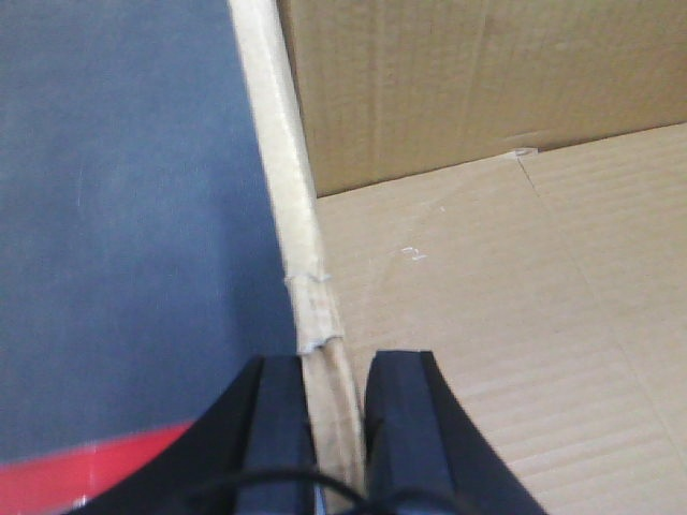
the carton at pixel (483, 322) depth estimate:
29.0 cm
the point at (491, 29) distance from viewpoint:
25.3 cm
the point at (354, 269) depth estimate:
31.1 cm
the point at (62, 279) distance from the carton at pixel (483, 322):
36.7 cm
the point at (491, 29) distance from the point at (339, 292):
15.9 cm
more distant: the point at (257, 328) or the point at (392, 17):
the point at (257, 328)
